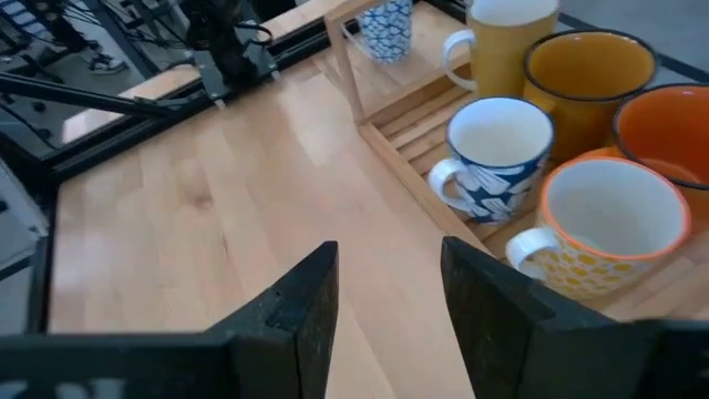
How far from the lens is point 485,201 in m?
0.324

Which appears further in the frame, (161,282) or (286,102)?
(286,102)

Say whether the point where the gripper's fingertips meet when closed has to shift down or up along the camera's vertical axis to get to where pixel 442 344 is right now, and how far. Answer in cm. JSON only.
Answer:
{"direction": "down", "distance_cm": 11.0}

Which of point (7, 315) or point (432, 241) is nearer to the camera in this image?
point (432, 241)

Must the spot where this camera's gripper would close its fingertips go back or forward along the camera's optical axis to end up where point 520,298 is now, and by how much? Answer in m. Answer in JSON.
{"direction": "back", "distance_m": 0.042}

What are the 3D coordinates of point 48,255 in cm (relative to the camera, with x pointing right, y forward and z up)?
(-43.4, 50.1, -7.8)

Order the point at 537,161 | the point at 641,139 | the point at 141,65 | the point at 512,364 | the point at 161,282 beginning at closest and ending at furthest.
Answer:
the point at 512,364 → the point at 537,161 → the point at 641,139 → the point at 161,282 → the point at 141,65

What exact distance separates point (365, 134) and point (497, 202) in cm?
21.5

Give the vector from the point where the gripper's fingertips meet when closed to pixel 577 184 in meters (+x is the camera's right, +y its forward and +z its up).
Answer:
(0.158, 0.160, 0.030)

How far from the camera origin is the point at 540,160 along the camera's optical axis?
28.1 centimetres

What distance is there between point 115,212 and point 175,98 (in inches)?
8.87

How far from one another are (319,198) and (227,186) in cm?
14.3

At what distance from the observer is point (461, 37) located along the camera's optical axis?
398 millimetres

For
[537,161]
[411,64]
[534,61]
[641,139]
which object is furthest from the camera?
[411,64]

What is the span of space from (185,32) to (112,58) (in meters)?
2.872

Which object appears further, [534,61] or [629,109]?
[534,61]

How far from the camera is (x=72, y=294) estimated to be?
0.450 m

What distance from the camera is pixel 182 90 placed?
0.633 meters

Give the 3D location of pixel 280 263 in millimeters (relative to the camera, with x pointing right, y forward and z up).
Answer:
(-84, 407, -71)

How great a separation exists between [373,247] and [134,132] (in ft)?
1.557

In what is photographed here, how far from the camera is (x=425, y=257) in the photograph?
1.218 feet

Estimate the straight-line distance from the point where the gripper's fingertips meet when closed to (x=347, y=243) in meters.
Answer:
0.295

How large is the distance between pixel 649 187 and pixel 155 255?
1.675ft

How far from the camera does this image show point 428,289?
0.351 metres

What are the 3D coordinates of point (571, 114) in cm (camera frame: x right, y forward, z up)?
(20.1, 33.0, 8.0)

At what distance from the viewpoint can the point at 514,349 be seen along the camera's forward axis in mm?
66

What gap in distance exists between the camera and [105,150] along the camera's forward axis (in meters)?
0.593
